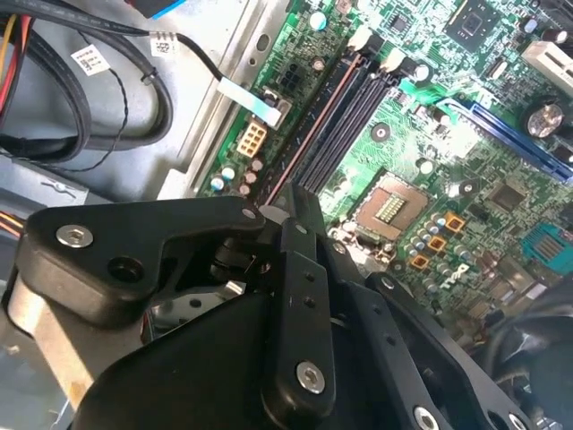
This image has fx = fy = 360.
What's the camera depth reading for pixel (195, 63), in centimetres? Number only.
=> 20.4
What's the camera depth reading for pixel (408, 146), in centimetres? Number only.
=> 21.9
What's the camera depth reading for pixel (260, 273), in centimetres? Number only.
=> 10.8
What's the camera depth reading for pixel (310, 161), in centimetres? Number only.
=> 21.6
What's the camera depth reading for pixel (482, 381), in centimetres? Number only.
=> 8.6
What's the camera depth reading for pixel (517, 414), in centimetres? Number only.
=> 8.0
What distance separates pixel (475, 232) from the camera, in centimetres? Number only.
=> 25.3
